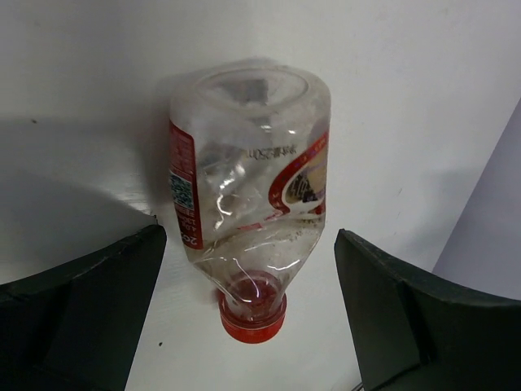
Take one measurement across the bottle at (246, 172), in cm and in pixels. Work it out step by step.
Actual span ≈ 14.4 cm
Endpoints: (238, 340), (252, 62)
Apparent span = sqrt((252 - 238)^2 + (340 - 62)^2) = 278 px
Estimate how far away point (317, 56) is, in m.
0.17
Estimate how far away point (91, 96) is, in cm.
10.8
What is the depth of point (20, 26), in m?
0.09
